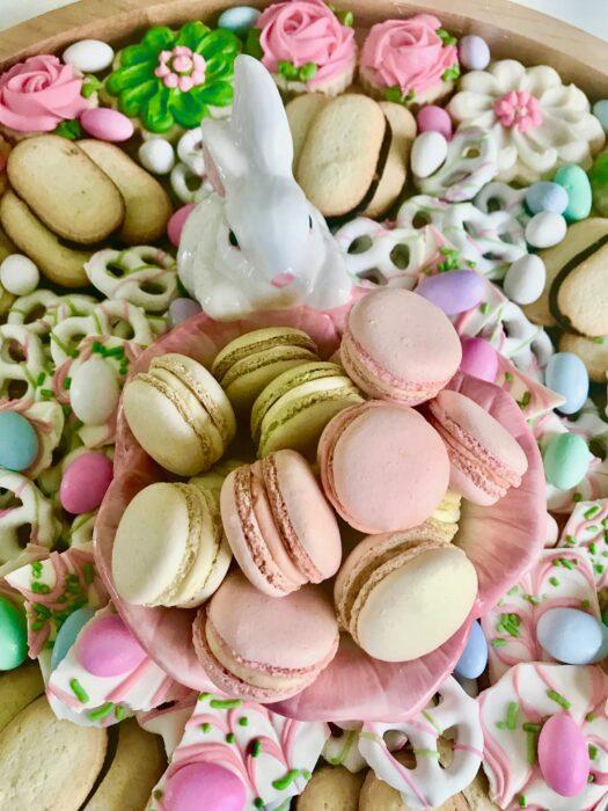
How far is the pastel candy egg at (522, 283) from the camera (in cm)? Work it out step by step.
Edge pixels: (526, 254), (526, 306)
Physical span ≈ 2.3 cm
Span in the image = 306 - 254 = 52 px
Focal length ≈ 650 px
Depth = focal length · physical span / span in the image = 650 · 2.3 / 52 = 28.7 cm
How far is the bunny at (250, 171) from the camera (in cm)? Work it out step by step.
Edge pixels: (238, 55), (338, 307)
Physical span ≈ 10.4 cm
Span in the image = √((338 - 238)² + (307 - 55)²) = 271 px
Depth = focal length · physical span / span in the image = 650 · 10.4 / 271 = 24.9 cm
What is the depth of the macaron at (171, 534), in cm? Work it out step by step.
Edge pixels: (171, 482), (171, 607)
Physical span ≈ 4.0 cm
Span in the image = 607 - 482 = 125 px
Depth = focal length · physical span / span in the image = 650 · 4.0 / 125 = 20.8 cm
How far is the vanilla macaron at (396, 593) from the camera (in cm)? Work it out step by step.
Edge pixels: (333, 591), (478, 591)
Physical span ≈ 4.8 cm
Span in the image = 478 - 333 = 145 px
Depth = focal length · physical span / span in the image = 650 · 4.8 / 145 = 21.5 cm
